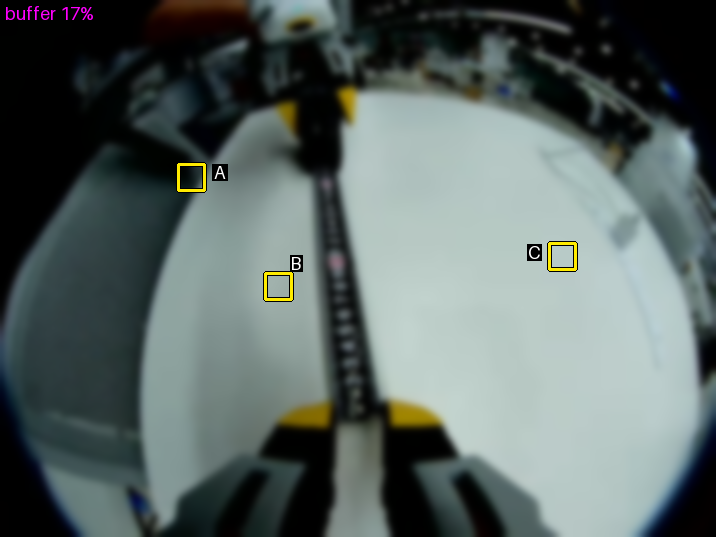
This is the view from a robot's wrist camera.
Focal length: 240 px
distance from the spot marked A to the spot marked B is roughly 270 mm
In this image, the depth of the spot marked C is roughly 178 mm.
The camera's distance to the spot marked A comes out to 259 mm.
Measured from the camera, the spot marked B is 161 mm away.
